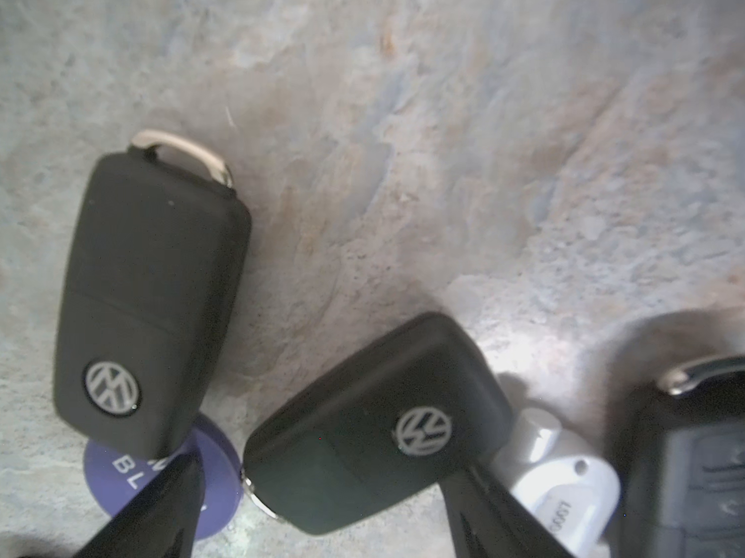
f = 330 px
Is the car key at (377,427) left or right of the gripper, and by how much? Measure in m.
To be in line with the car key at (377,427), the fingertips should slide 0.011 m right.
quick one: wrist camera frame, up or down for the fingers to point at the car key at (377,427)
To aim directly at the car key at (377,427), the end effector must shift, in its own camera frame, up.
